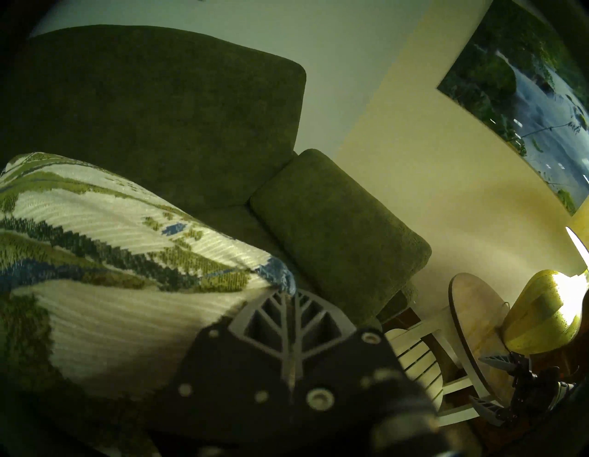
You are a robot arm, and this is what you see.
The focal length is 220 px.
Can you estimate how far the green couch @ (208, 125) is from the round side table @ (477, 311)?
1094 millimeters
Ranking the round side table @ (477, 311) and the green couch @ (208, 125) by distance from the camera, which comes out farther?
the round side table
